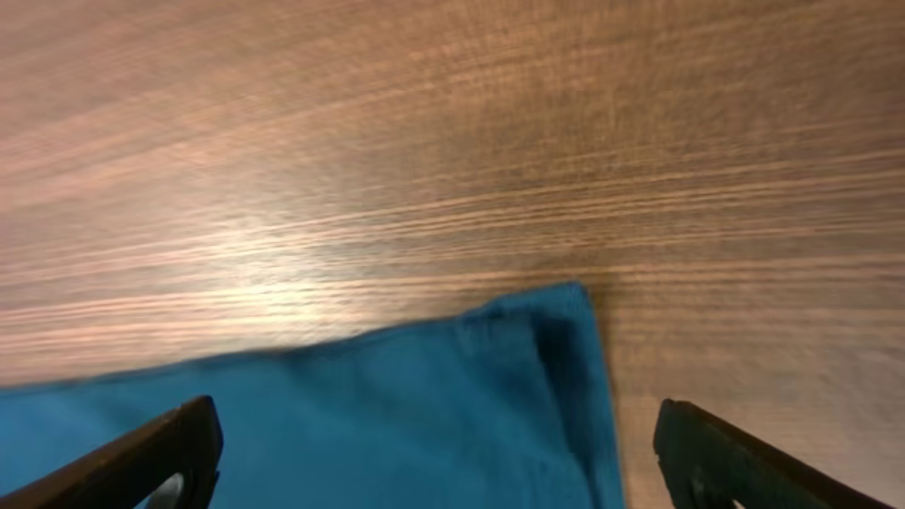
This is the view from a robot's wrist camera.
By how much should the gripper move forward to bring its tips level with the blue cloth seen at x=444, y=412 in metres?
0.05 meters
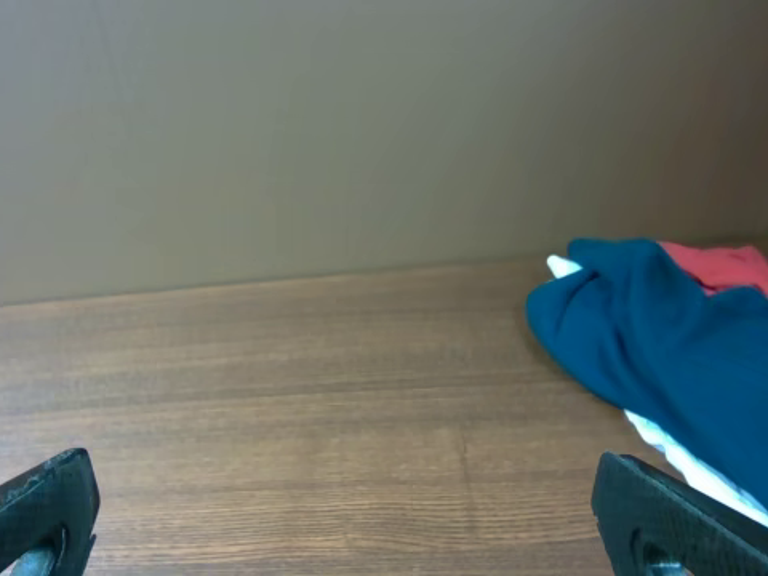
By how much should the gripper move forward to bring its tips level with the blue cloth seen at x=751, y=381 in metres?
0.19 meters
